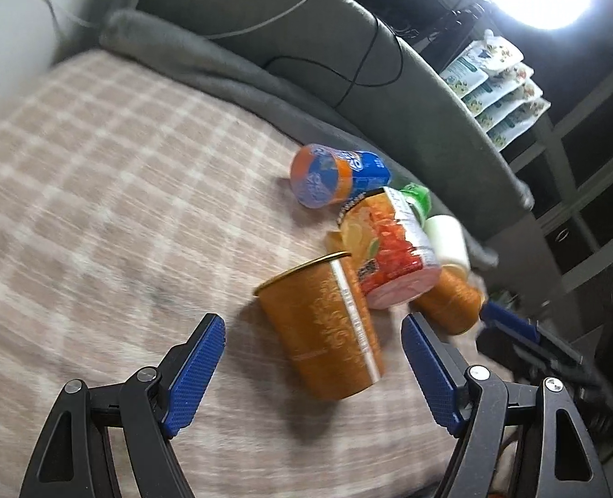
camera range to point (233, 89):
0.297 m
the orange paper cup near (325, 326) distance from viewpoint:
0.156 m
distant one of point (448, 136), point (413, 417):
point (448, 136)
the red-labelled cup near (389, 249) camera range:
0.228 m
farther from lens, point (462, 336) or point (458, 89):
point (458, 89)
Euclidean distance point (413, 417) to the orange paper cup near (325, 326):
0.167 m
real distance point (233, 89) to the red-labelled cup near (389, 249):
0.261 m
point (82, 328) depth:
0.114 m
